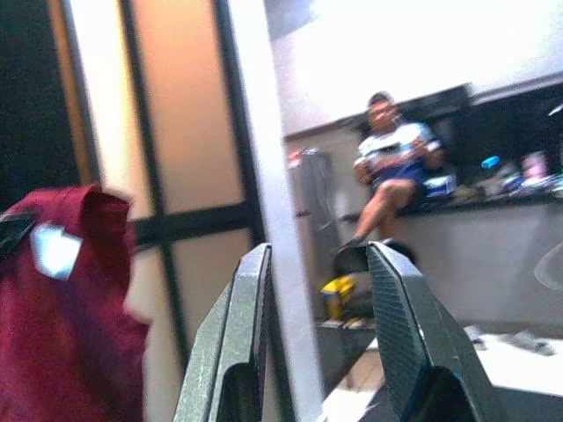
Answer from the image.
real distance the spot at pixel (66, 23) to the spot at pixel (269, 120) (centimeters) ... 65.1
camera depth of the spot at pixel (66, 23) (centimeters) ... 88.2
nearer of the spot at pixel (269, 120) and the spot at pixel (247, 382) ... spot at pixel (247, 382)
